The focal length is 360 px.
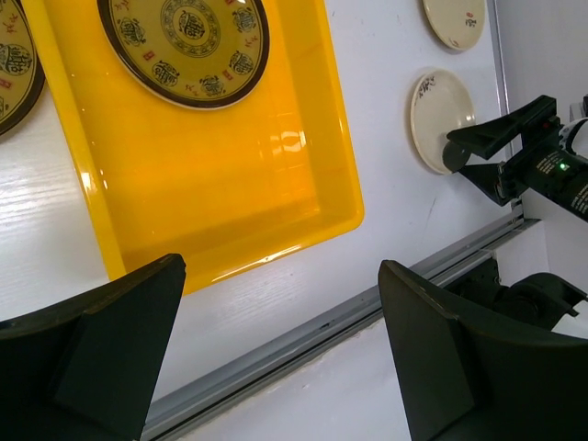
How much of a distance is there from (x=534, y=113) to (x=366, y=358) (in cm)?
37.0

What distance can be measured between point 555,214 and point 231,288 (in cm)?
66.8

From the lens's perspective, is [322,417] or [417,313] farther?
[322,417]

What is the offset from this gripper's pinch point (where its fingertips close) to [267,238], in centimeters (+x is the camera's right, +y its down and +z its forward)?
(-2.0, -0.2, 21.6)

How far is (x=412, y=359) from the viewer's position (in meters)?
0.107

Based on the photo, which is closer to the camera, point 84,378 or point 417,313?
point 84,378

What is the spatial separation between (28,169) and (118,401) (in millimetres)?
250

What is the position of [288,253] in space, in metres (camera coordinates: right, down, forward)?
(-0.005, 0.027, 0.331)

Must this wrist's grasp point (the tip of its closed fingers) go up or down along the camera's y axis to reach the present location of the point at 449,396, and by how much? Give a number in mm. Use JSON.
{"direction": "down", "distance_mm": 23}

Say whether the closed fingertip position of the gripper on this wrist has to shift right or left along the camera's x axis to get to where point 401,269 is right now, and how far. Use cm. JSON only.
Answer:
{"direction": "right", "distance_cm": 4.3}

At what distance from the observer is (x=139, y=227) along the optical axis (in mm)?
313

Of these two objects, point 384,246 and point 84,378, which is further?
point 384,246

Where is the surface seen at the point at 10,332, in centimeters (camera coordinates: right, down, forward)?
(-5.5, 2.1, 7.0)

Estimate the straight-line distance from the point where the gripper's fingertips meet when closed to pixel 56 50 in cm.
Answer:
21.1

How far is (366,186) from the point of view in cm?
46.4

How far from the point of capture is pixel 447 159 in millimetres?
543

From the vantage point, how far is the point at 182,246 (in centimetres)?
33.5

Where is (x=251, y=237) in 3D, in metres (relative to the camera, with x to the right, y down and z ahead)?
(-0.044, 0.014, 0.371)

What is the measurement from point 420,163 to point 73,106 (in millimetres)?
435

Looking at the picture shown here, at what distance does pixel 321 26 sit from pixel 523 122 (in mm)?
280

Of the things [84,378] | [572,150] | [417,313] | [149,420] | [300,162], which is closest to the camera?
[84,378]

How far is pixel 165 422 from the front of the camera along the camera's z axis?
33.5cm

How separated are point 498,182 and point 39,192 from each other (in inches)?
20.33

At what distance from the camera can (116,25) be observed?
284mm

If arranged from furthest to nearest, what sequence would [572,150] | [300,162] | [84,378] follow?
[572,150] → [300,162] → [84,378]

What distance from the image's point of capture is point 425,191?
1.738 ft

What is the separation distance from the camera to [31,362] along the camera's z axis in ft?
0.215
